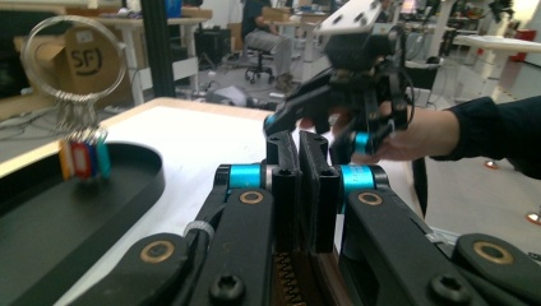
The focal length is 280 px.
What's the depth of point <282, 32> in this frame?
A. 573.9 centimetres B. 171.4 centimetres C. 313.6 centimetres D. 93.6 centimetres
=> C
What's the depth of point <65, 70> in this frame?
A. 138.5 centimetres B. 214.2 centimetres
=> B
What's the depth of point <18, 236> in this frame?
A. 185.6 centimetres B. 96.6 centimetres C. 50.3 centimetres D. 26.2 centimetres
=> D
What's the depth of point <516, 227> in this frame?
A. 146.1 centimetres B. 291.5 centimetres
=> A
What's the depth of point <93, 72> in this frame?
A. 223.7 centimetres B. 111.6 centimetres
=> A
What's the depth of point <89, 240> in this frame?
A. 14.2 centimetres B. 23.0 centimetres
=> B
